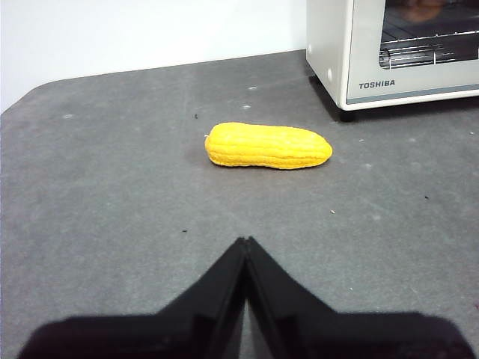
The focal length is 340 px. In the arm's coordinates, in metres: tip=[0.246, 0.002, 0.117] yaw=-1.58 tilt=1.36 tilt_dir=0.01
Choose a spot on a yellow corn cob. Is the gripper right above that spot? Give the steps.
Yellow corn cob: at (233, 143)
Going straight down, the gripper lands: below the picture
Gap right in the picture ≈ -0.018 m
Gap up in the picture ≈ 0.234 m
Picture right, in the arm's axes = (cos(yaw), sin(yaw)) = (cos(-1.58), sin(-1.58)) = (-0.009, -1.000)
Picture up, in the arm's axes = (-sin(yaw), cos(yaw)) = (1.000, -0.009)
Move = gap right × picture right + gap up × picture up = -0.018 × (-0.009, -1.000) + 0.234 × (1.000, -0.009) = (0.234, 0.016) m
Goal = tip + move = (0.246, 0.002) + (0.234, 0.016) = (0.480, 0.018) m
Length of the move = √(0.234² + 0.016²) = 0.235 m
Lined up (within 0.02 m)? 0.235 ≥ 0.02, so no
